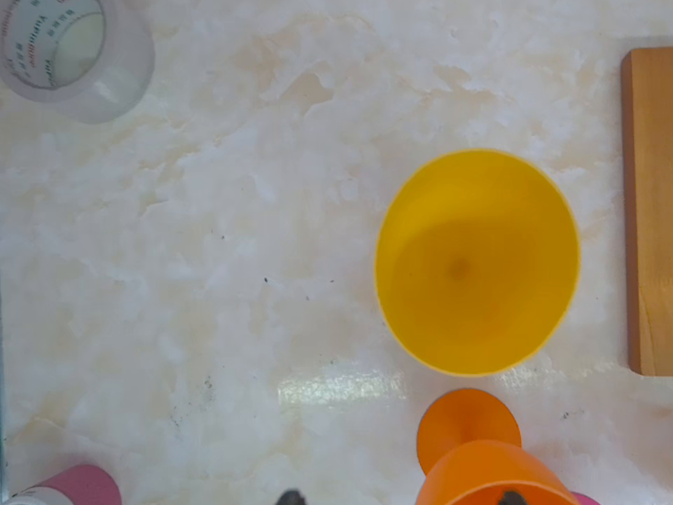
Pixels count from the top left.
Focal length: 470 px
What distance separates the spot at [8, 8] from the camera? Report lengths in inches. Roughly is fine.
approximately 15 in
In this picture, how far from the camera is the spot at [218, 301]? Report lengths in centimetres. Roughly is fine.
approximately 38 cm
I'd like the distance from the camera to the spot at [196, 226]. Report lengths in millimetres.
approximately 386 mm
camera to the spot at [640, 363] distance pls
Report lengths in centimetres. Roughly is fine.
approximately 29 cm
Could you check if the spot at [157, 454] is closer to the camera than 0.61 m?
yes
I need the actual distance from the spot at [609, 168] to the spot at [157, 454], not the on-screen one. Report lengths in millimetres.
approximately 396 mm
